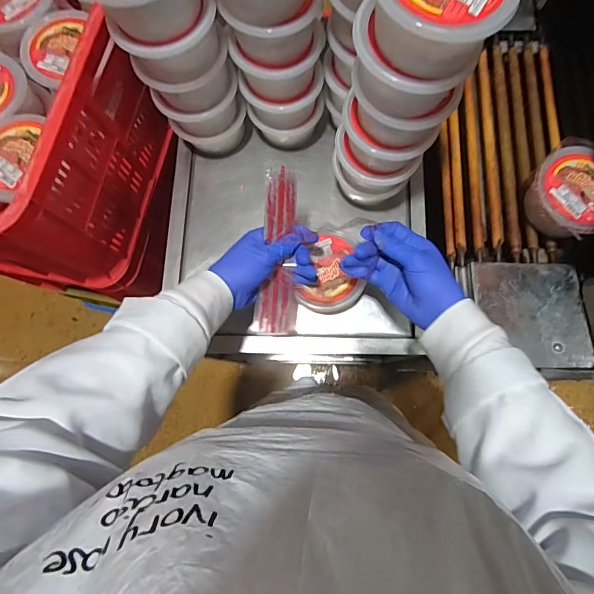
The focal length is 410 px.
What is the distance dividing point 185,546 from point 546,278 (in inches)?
21.57

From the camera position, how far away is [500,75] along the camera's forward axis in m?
0.60

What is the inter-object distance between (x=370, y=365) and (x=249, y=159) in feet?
2.80

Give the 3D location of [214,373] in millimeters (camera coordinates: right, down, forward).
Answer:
(-259, 243, 1373)

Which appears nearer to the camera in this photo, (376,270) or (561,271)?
(376,270)

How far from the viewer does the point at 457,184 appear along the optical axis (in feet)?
1.94

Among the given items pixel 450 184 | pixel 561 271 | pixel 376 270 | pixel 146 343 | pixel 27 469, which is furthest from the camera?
pixel 450 184

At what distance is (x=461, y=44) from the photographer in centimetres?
30.3

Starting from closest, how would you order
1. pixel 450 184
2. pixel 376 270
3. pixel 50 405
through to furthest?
pixel 50 405 < pixel 376 270 < pixel 450 184

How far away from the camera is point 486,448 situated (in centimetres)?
36.7

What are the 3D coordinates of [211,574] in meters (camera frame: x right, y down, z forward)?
(-0.028, 0.093, 0.148)

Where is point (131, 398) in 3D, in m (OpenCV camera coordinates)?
(-0.142, 0.087, 0.379)

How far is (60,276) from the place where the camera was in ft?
2.30

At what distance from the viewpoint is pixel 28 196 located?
0.46 m

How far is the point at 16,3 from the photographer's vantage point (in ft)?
1.89

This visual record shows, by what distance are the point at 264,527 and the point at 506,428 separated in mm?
272

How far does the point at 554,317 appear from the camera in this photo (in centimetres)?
52.0

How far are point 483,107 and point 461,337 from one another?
0.41m

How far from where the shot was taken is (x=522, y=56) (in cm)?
61.5

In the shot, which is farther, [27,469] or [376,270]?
[376,270]

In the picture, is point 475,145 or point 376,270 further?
point 475,145

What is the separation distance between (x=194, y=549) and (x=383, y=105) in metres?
0.41

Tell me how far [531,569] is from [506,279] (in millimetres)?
417
